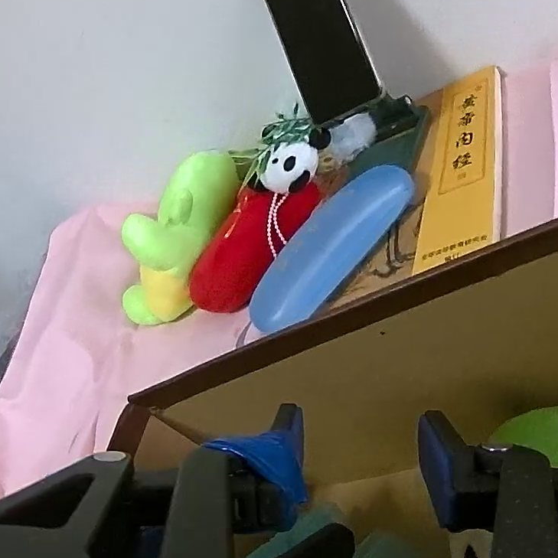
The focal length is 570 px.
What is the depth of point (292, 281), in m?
0.364
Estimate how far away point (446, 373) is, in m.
0.200
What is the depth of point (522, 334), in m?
0.182
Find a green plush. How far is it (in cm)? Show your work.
Position in the image: (202, 190)
Opposite edges: (134, 321), (203, 152)
Size in pixels = √((203 − 134)² + (321 − 152)²) = 183 px
Physical size ≈ 18.0 cm
Depth = focal length × physical size ÷ size in pixels = 570 × 18.0 ÷ 183 = 56.1 cm
